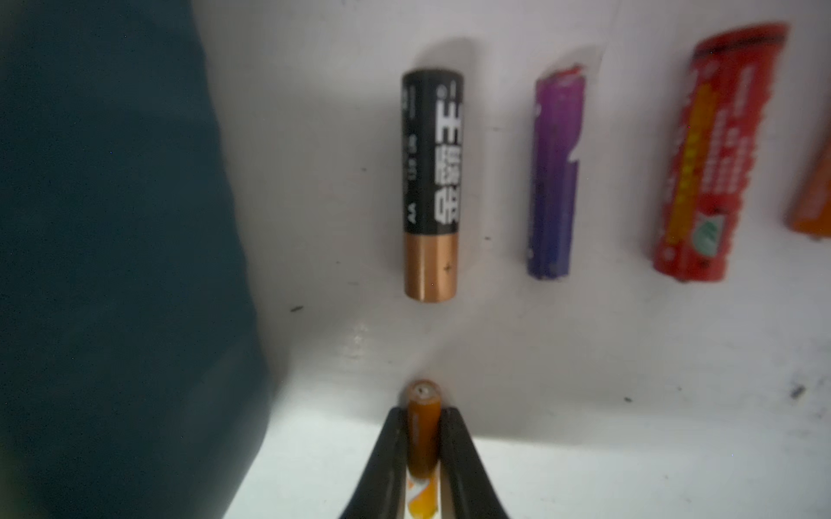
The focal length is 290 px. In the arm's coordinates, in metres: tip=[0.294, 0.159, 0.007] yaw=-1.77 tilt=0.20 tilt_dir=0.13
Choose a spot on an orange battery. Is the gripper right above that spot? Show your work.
Orange battery: pixel (422, 431)
Going straight down, the gripper lands at: (417, 424)
Gap right in the image ≈ 0.003 m
Gap up in the image ≈ 0.007 m, ignoring height (the point only appears below the landing spot because of the viewpoint)
Image right, in the arm's axes = (cos(yaw), sin(yaw)) = (cos(-1.77), sin(-1.77)) = (-0.198, -0.980)
Image up, in the arm's axes = (-sin(yaw), cos(yaw)) = (0.980, -0.198)
Move = gap right × image right + gap up × image up = 0.003 × (-0.198, -0.980) + 0.007 × (0.980, -0.198) = (0.006, -0.004) m
Goal = tip + move = (0.294, 0.159) + (0.006, -0.004) = (0.300, 0.155) m
Length of the move = √(0.006² + (-0.004)²) = 0.007 m
Lined up (within 0.02 m)? 0.007 < 0.02, so yes
